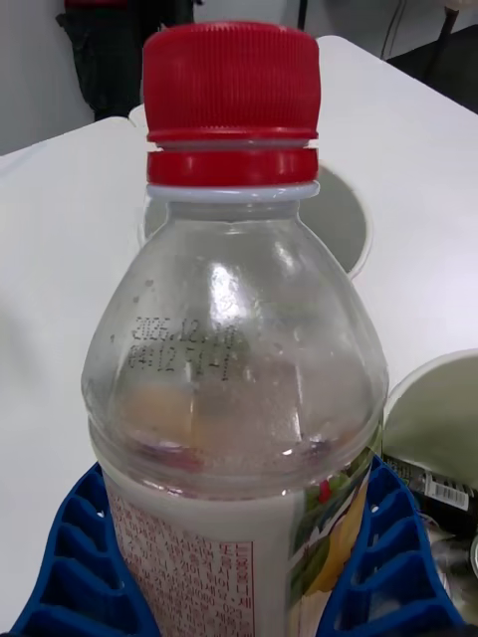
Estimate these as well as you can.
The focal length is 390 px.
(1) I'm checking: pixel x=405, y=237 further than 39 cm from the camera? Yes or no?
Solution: Yes.
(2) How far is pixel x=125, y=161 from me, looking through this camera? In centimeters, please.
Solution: Approx. 73.9 cm.
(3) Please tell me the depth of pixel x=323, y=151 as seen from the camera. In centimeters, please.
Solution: Approx. 74.0 cm.
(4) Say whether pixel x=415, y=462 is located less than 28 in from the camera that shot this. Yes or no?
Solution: Yes.
